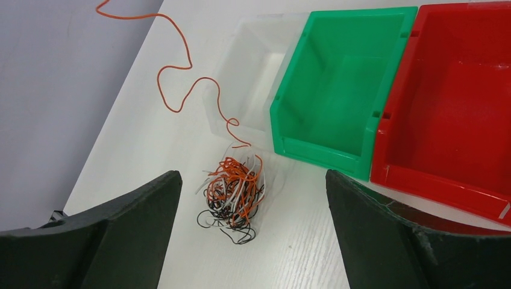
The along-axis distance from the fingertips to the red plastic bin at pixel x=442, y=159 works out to 7.8 centimeters.
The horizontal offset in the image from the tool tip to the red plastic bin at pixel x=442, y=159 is 19.9 centimeters to the right.
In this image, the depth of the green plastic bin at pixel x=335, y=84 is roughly 36.2 centimeters.
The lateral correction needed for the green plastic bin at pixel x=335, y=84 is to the right.
